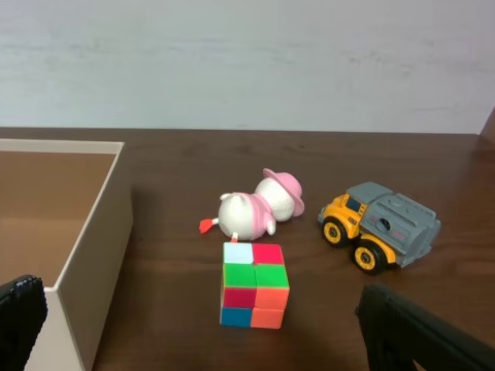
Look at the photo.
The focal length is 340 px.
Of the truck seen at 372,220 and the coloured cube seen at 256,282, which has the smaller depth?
coloured cube

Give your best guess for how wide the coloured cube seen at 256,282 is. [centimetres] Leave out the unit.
4.9

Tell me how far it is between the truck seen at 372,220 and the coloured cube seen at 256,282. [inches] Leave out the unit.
5.6

